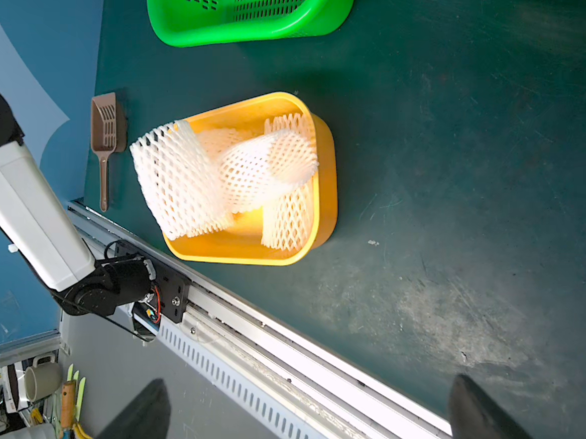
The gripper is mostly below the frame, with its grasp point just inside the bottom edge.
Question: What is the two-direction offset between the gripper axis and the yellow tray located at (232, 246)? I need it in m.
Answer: 0.090m left; 0.139m down.

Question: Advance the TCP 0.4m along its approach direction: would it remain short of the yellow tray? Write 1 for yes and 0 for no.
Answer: 0

